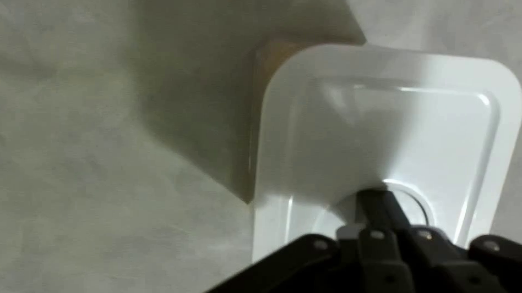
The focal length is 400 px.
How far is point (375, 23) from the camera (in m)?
0.30
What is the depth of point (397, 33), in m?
0.30
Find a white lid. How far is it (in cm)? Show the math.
Location: (438, 132)
Endpoints: (258, 152), (510, 158)
Size in the image = sqrt((510 - 258)^2 + (158 - 152)^2) = 252 px
Actual size ≈ 10.7 cm
Depth = focal length * actual size / size in the image = 400 * 10.7 / 252 = 17.0 cm
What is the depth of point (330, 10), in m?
0.29
